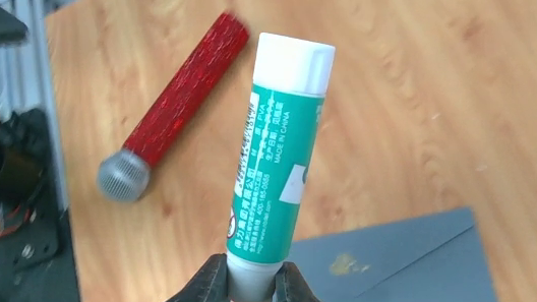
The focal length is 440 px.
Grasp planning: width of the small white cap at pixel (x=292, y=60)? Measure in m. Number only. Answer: 0.012
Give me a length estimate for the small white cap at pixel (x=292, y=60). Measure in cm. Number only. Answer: 1.8
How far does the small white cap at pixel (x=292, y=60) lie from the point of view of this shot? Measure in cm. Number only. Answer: 10.1
